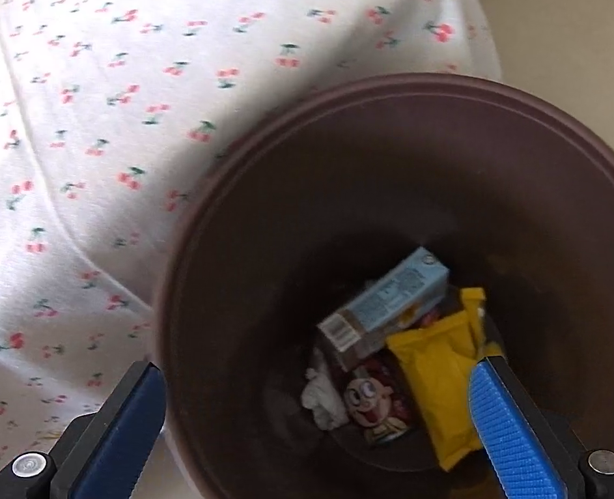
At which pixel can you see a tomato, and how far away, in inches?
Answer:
Not in the image.
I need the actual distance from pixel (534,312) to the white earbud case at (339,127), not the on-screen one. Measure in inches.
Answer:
Not visible.
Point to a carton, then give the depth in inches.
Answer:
(386,308), 15.4 in
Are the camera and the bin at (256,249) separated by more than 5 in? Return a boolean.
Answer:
True
